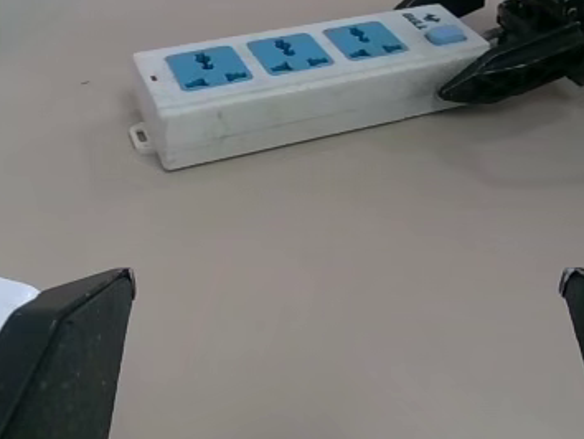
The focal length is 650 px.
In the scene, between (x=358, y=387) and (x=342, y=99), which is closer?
(x=358, y=387)

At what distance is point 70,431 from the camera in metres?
0.073

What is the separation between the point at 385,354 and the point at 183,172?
0.436 ft

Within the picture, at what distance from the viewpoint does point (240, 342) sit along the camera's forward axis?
0.229 m

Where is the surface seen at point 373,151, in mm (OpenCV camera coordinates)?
(40, -33, 320)

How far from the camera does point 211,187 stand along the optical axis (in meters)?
0.296

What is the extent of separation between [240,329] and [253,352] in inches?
0.46

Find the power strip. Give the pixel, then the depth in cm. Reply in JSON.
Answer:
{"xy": [302, 86], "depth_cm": 29.7}

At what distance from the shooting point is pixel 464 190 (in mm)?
299

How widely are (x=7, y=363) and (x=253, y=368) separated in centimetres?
15.8

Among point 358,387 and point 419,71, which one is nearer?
point 358,387

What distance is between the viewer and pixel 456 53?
324mm

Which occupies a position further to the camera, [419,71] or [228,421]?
[419,71]

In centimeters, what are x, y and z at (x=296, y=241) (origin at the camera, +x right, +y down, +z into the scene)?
(0.2, 0.9, 27.1)

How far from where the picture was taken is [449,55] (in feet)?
1.061

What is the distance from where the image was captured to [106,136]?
32.1 cm

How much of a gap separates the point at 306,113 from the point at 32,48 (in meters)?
0.181

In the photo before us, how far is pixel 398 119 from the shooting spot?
1.097 feet
